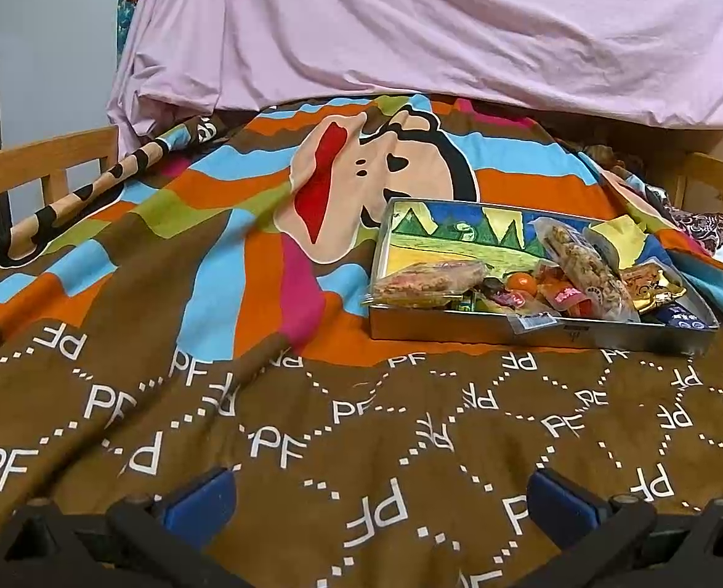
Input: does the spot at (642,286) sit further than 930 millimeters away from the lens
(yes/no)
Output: no
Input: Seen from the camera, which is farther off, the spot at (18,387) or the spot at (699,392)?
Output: the spot at (699,392)
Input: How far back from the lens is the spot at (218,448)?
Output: 226 millimeters
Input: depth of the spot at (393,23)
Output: 769 millimeters
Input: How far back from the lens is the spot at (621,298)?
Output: 358 millimeters
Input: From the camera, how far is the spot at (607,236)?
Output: 551 millimeters
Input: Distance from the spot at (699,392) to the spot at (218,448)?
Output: 360 millimeters
